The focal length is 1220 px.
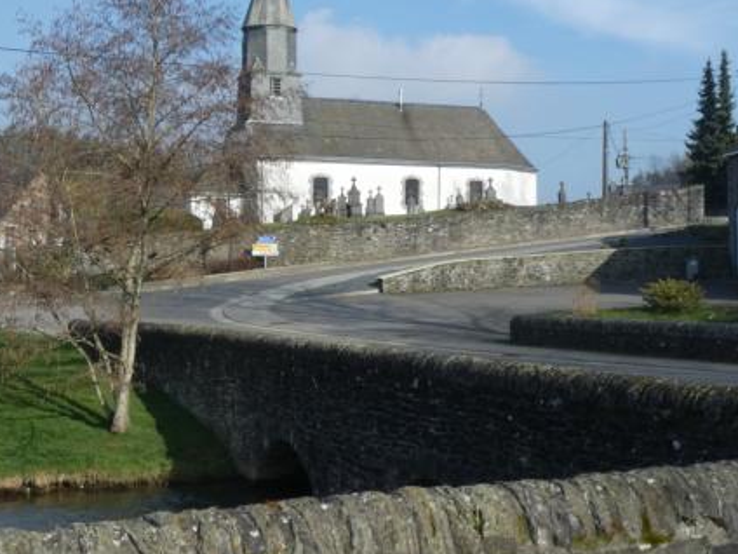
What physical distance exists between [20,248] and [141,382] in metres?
6.39

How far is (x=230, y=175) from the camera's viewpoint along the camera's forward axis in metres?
22.5

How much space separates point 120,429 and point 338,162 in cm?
4846

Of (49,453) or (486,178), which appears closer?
(49,453)

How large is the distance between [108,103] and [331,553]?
1788 cm

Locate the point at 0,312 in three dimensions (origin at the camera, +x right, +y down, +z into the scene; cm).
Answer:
(-687, 66, 2336)

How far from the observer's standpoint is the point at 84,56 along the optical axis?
21.6 metres

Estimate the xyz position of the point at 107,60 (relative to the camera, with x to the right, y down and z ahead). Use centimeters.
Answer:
(-463, -384, 2179)

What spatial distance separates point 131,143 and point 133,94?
3.03 ft

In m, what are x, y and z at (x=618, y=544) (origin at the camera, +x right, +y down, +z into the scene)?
(1.12, 1.20, 5.46)

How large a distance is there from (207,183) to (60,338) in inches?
190

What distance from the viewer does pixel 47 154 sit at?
21.5 m

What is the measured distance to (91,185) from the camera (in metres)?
22.2

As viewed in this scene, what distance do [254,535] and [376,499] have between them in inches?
22.7

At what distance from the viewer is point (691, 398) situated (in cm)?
927

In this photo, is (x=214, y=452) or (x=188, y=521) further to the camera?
(x=214, y=452)

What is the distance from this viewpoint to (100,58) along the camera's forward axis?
2175cm

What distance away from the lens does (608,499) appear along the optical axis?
554cm

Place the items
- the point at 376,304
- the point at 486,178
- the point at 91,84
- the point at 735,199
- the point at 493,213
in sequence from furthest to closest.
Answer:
the point at 486,178, the point at 493,213, the point at 735,199, the point at 376,304, the point at 91,84

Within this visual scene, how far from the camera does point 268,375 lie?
808 inches

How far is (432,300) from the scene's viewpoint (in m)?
39.9

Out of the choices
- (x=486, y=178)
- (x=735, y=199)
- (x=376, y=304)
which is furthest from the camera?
(x=486, y=178)

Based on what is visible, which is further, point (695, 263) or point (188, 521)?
point (695, 263)
